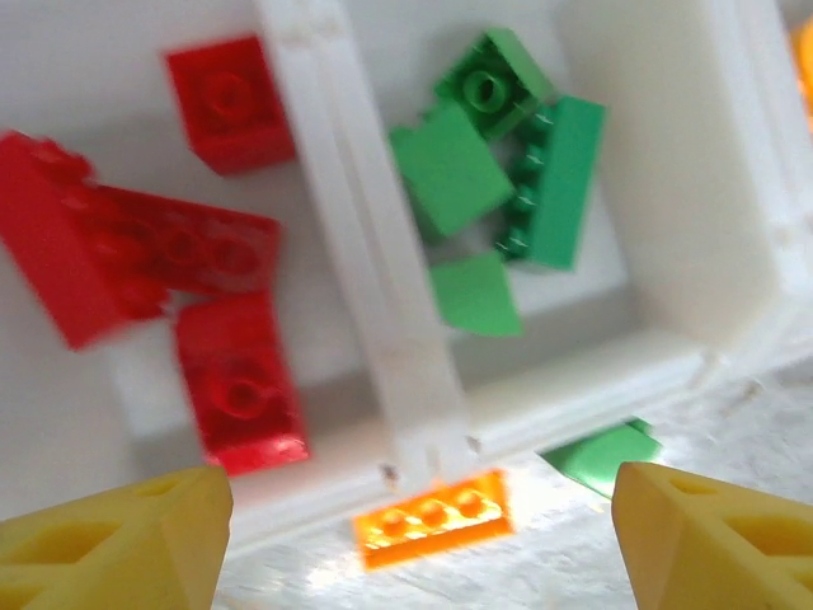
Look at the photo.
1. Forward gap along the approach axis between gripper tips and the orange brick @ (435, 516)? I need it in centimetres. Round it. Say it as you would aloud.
Eight centimetres.
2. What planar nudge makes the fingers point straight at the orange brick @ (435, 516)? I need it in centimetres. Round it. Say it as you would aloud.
Right: one centimetre, down: nine centimetres.
